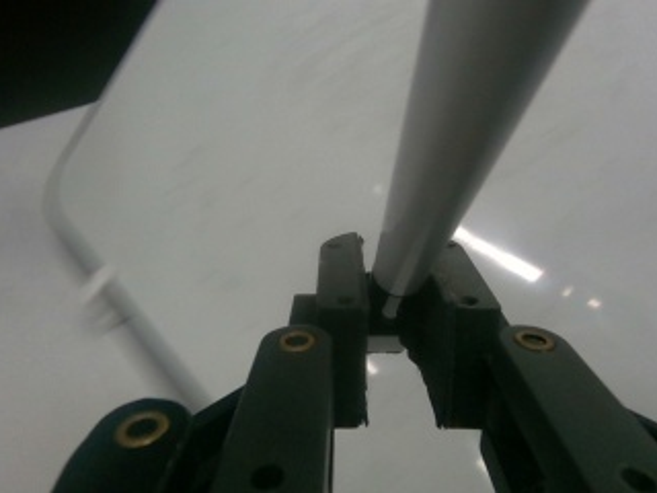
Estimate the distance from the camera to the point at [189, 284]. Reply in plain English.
By my estimate, the point at [189, 284] is 224mm from the camera.
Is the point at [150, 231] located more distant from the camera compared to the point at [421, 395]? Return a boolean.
true
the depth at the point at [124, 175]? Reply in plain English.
From where the picture was taken, the point at [124, 175] is about 279mm away.
